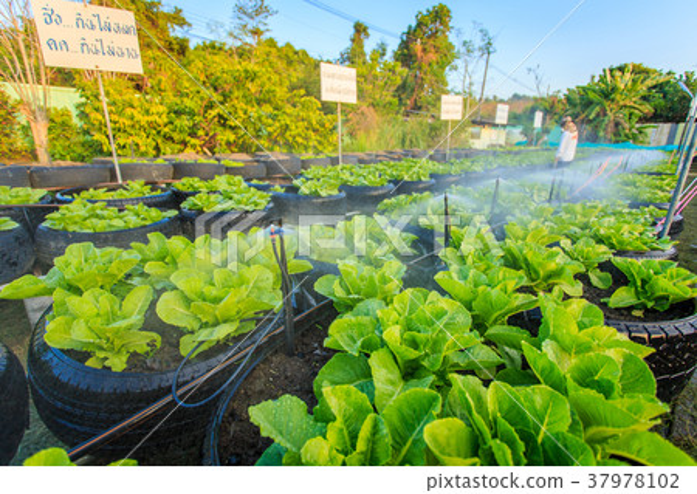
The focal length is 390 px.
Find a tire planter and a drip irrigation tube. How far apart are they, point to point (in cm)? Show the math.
Tire planter: at (115, 398), depth: about 117.4 cm
Drip irrigation tube: at (168, 398), depth: about 109.4 cm
Difference across the image: about 19.9 cm
Depth difference = 117.4 - 109.4 = 8.0 cm
Total distance = sqrt(difference across the image^2 + depth difference^2) = sqrt(19.9^2 + 8.0^2) = 21.4 cm
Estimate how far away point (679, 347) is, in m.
1.429
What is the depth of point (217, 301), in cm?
135.9
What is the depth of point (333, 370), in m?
1.109
